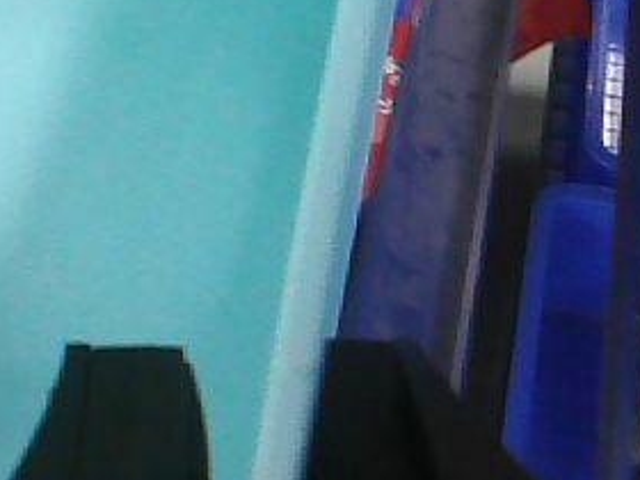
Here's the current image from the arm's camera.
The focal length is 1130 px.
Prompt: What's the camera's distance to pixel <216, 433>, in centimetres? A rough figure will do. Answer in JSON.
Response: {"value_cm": 23}

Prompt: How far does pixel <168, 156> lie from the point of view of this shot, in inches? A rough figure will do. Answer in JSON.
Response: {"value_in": 9}

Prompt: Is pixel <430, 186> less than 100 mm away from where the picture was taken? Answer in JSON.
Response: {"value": false}

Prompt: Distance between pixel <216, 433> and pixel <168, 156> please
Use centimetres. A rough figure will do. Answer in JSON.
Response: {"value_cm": 6}

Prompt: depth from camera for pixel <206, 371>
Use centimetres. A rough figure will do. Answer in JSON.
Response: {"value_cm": 23}

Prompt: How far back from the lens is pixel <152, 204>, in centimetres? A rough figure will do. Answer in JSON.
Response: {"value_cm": 22}

